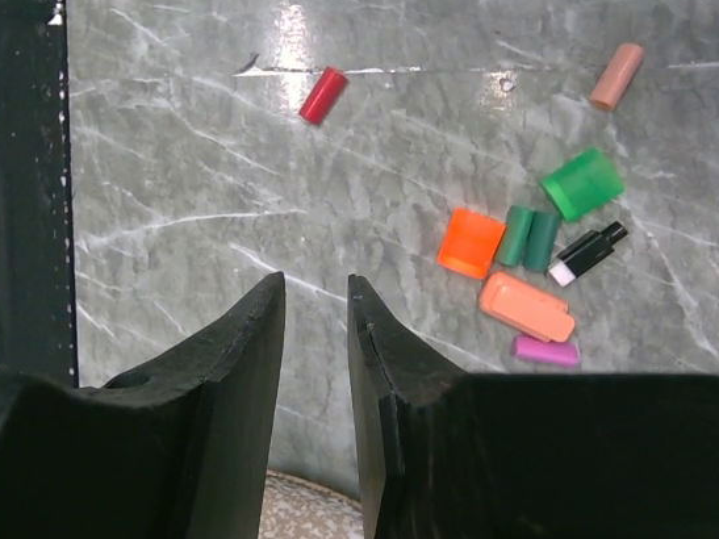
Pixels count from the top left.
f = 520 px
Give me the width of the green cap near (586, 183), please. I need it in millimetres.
Approx. 33 millimetres.
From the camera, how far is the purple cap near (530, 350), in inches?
Approx. 10.5 inches.
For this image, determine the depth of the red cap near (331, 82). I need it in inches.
Approx. 10.8 inches.
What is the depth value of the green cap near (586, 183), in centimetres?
Approx. 25.0 centimetres.
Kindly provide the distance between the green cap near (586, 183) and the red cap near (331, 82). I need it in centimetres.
Approx. 13.8 centimetres.
